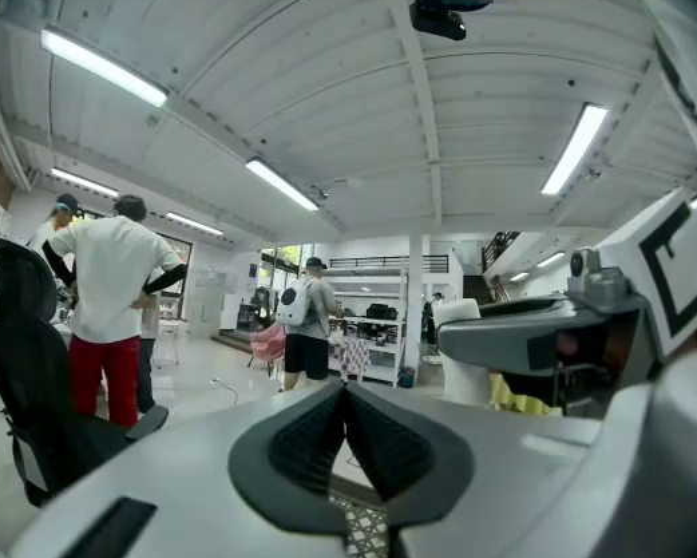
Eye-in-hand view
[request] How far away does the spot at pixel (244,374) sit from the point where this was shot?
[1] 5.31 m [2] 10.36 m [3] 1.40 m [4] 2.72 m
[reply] 4
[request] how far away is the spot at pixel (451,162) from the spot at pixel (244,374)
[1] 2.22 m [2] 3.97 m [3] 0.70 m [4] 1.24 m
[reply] 2
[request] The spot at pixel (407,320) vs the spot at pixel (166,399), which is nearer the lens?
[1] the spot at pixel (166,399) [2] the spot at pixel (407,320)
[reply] 1
